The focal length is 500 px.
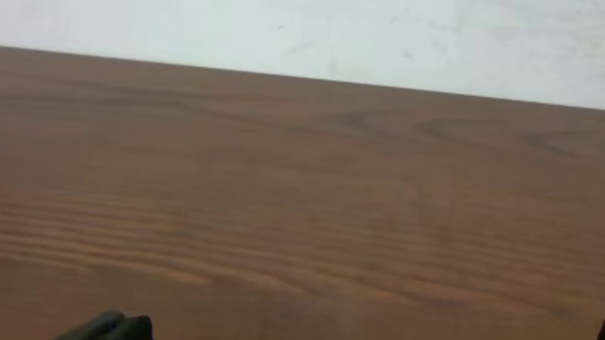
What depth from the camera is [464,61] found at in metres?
0.561

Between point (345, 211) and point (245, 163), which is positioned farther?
point (245, 163)

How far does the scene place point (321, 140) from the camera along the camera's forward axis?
0.485 metres

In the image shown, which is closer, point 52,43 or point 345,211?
point 345,211

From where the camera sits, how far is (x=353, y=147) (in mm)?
475

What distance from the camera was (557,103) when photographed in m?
0.569

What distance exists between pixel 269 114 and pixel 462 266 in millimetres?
271

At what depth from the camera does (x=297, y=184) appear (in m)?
0.422

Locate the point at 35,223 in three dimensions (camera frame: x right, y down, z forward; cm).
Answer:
(-18.5, 3.8, 37.9)

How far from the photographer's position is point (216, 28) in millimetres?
597

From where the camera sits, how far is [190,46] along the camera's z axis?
2.020ft

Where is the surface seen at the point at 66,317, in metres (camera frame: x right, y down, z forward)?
(-0.134, 0.085, 0.308)

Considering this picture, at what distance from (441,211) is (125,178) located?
260 mm

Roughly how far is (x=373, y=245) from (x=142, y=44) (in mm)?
416

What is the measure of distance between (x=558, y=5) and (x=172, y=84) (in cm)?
44.1

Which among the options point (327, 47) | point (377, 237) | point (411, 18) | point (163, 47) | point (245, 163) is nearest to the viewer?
point (377, 237)

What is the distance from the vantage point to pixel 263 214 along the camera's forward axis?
388mm

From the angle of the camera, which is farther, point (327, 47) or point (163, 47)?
point (163, 47)

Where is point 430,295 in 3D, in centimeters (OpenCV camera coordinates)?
(8.5, 8.3, 31.7)

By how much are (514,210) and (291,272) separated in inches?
7.69

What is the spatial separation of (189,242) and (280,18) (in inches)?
12.40

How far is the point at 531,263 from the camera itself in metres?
0.340

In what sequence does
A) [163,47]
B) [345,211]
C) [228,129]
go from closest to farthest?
[345,211] → [228,129] → [163,47]
